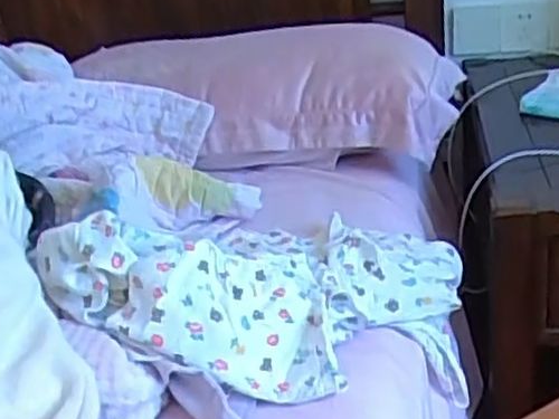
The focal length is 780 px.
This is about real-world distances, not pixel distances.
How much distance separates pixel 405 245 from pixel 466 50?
2.199 ft

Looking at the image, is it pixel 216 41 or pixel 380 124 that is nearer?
pixel 380 124

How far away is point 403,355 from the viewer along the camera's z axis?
28.58 inches

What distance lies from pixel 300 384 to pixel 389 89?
0.555 metres

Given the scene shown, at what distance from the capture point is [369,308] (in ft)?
2.393

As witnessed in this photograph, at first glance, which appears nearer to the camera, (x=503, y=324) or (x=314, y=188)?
(x=503, y=324)

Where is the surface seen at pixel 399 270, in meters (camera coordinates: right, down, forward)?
(0.118, 0.060, 0.764)

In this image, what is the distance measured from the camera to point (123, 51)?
1.307 meters

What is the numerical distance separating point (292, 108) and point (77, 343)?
55.5cm

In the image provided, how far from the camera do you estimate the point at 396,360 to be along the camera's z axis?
0.713 metres

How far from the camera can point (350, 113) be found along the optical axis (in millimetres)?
1042

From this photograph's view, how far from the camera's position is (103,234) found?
0.679m

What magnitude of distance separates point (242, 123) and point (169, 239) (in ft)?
1.292

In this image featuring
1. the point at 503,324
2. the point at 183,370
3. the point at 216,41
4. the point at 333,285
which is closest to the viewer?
the point at 183,370

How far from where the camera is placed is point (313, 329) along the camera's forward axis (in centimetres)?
66.9

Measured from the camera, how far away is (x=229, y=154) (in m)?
1.117

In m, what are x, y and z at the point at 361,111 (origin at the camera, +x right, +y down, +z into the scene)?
(0.108, -0.129, 1.033)

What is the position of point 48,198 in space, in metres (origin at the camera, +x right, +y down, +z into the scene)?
(-0.293, -0.014, 0.984)

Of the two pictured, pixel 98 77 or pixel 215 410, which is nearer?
pixel 215 410

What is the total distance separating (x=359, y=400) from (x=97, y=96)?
66.7 centimetres

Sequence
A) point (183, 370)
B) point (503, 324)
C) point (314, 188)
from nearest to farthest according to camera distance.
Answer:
1. point (183, 370)
2. point (503, 324)
3. point (314, 188)

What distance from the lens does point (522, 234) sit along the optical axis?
870mm

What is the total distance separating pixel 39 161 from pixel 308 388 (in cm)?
61.9
